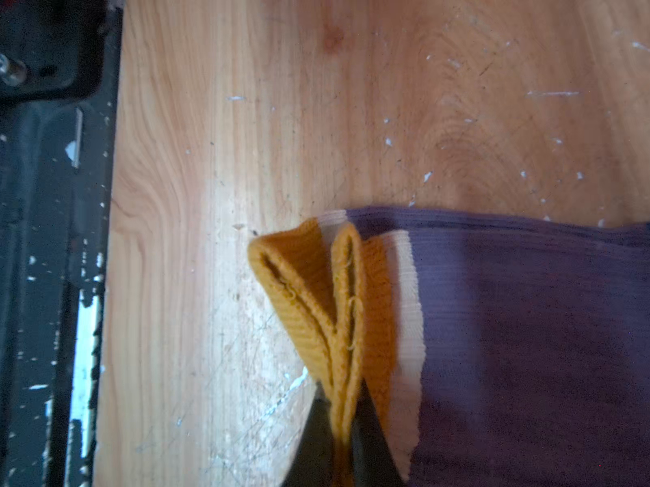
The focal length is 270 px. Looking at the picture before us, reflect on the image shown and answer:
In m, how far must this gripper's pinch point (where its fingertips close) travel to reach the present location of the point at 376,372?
0.01

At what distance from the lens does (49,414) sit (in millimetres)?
136

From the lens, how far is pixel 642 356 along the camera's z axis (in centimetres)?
9.4

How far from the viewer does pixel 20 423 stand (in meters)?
0.14

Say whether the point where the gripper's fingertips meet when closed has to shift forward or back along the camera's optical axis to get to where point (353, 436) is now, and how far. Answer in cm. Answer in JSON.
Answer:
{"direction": "back", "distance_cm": 2.4}

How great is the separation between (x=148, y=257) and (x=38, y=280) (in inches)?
2.40

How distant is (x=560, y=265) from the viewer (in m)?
0.10

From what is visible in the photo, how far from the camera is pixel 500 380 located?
10.1 cm

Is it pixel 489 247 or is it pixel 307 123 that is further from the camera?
pixel 307 123

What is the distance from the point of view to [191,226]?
134 millimetres

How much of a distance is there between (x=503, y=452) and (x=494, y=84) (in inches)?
5.56

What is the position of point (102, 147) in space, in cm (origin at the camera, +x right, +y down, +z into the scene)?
(-11.5, -4.7, 14.9)

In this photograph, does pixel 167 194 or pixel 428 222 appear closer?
pixel 428 222

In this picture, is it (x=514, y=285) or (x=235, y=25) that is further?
(x=235, y=25)

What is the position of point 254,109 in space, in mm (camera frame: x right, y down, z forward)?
(-34, -62, 137)

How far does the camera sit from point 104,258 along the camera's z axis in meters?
0.14

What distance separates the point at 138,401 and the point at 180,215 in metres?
0.08

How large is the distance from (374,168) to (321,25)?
0.08 metres

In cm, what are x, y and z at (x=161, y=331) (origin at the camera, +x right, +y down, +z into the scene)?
(-7.3, 3.7, 12.9)

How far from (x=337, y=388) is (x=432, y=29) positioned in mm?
152

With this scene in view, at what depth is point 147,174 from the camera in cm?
14.1

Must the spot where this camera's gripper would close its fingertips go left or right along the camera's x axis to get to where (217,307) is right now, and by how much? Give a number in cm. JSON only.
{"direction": "left", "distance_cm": 5.2}

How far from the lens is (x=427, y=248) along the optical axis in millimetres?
109

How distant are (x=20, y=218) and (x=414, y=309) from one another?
20.0cm

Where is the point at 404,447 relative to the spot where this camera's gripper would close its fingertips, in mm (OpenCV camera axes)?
(25, 23, 6)
